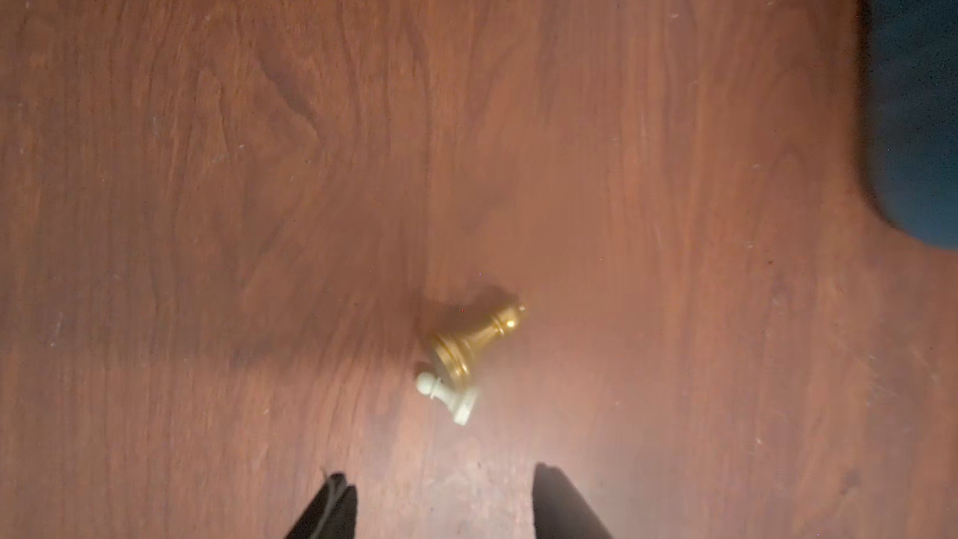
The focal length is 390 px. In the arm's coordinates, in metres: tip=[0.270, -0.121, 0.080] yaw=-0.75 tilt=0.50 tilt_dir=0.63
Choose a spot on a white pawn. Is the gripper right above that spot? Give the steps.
White pawn: pixel (458, 402)
Spot straight below the gripper: (434, 389)
Gap right in the picture ≈ 0.009 m
Gap up in the picture ≈ -0.004 m
Picture right, in the arm's axes = (cos(yaw), sin(yaw)) = (cos(-0.75), sin(-0.75)) = (0.732, -0.682)
Picture up, in the arm's axes = (-sin(yaw), cos(yaw)) = (0.682, 0.732)
Move = gap right × picture right + gap up × picture up = 0.009 × (0.732, -0.682) + (-0.004) × (0.682, 0.732) = (0.004, -0.009) m
Target = tip + move = (0.270, -0.121) + (0.004, -0.009) = (0.274, -0.130) m
Length of the move = √(0.004² + (-0.009)²) = 0.010 m
Lined up (within 0.02 m)? 0.010 < 0.02, so yes
